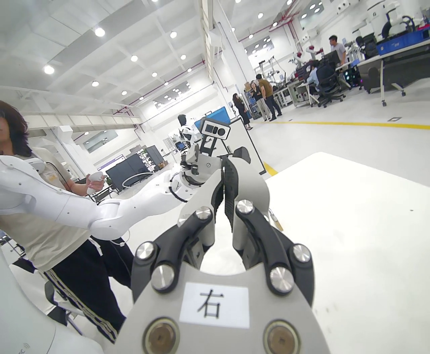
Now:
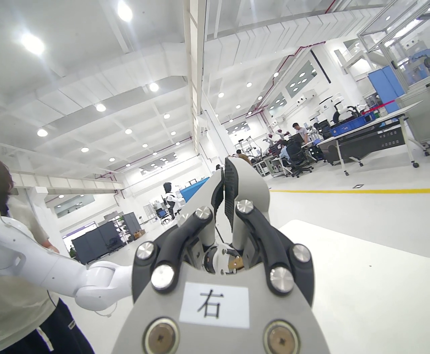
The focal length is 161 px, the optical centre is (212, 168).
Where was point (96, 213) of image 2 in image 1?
[122, 147]
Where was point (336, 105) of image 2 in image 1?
[388, 13]
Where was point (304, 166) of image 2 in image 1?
[335, 93]
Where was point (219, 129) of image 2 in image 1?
[236, 48]
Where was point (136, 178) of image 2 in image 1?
[152, 112]
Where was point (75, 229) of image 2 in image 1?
[107, 162]
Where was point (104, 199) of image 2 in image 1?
[126, 134]
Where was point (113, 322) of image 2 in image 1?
[148, 235]
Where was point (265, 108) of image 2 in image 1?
[296, 17]
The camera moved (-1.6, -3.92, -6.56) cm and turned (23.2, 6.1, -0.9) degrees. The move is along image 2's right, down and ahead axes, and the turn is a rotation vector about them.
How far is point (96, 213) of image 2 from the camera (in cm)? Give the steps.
Match in image 1: (122, 147)
Lens distortion: too large to triangulate
Estimated depth ≈ 567.7 cm
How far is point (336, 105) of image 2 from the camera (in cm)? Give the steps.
Match in image 1: (388, 13)
Lens distortion: too large to triangulate
Estimated depth ≈ 323.3 cm
